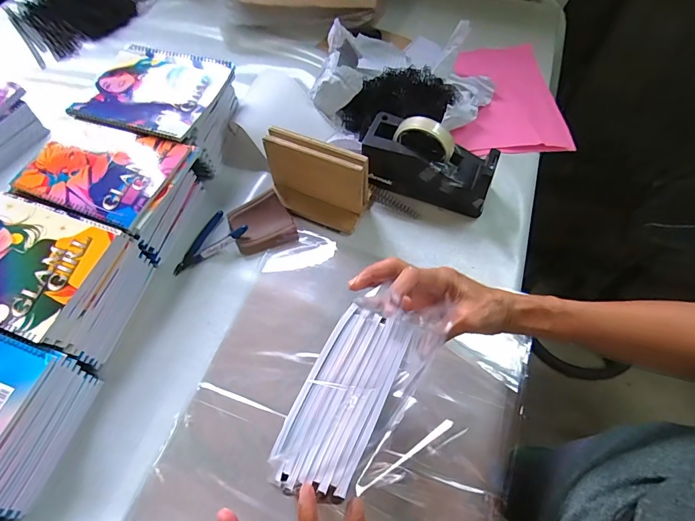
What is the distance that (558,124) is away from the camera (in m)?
0.740

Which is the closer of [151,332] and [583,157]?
[151,332]

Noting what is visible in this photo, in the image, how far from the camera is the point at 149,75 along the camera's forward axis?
644mm

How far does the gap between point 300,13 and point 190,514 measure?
892 millimetres

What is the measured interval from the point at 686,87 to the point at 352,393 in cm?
118.3

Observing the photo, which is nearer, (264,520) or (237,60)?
(264,520)

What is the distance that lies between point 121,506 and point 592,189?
1.460 metres

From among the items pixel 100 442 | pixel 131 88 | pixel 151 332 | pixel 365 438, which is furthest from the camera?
pixel 131 88

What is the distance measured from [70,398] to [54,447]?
5.6 centimetres

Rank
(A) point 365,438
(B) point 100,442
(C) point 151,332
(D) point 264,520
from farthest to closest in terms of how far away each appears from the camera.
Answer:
(C) point 151,332
(B) point 100,442
(D) point 264,520
(A) point 365,438

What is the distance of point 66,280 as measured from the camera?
0.473m

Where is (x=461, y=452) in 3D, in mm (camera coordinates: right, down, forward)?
(138, 232, 483)

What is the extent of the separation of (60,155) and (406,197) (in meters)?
0.516

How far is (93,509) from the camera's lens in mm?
462

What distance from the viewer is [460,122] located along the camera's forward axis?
0.695 metres

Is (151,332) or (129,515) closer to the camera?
(129,515)

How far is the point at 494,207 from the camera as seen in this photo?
0.650 meters

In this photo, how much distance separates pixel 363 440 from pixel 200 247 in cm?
41.3

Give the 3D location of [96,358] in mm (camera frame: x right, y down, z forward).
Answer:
(-325, 127, 517)

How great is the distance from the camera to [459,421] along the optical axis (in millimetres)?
500

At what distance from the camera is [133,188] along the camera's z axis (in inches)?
21.02

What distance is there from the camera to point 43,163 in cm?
56.1

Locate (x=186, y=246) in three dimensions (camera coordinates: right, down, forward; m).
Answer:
(-0.258, -0.022, 0.638)
